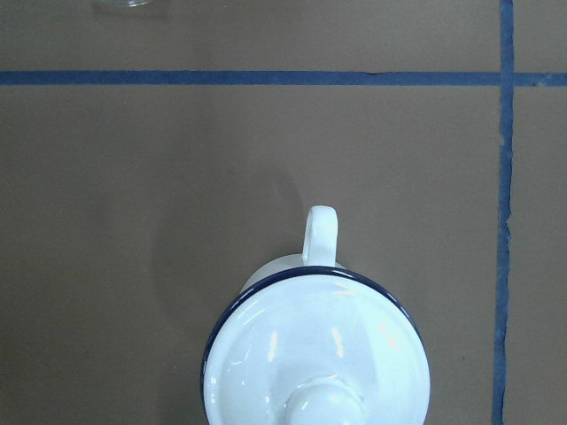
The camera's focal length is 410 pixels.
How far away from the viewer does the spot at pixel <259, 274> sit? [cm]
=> Close to 28.9 centimeters.
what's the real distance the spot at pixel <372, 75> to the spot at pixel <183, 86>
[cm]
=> It's about 13.4 centimeters.
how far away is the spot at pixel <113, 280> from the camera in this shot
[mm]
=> 295 millimeters.
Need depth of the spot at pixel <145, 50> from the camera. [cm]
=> That's 28.9 centimeters.
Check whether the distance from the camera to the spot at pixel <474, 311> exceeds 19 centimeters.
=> Yes.
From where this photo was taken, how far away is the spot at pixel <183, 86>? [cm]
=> It's roughly 29.0 centimeters from the lens.
